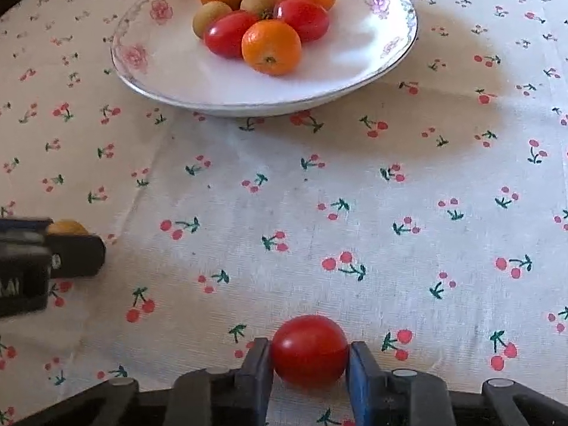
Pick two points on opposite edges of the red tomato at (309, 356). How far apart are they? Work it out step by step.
Real size: about 2.4 cm
Edges: (309, 314), (309, 387)
Apparent size = 387 - 314 = 73 px
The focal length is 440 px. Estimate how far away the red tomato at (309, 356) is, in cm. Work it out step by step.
Distance = focal length * real size / apparent size = 440 * 2.4 / 73 = 14.5 cm
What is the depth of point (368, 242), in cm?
20.2
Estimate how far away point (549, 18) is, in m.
0.291
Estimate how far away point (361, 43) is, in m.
0.258
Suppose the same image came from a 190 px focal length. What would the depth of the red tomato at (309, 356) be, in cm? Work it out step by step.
Distance = focal length * real size / apparent size = 190 * 2.4 / 73 = 6.2 cm
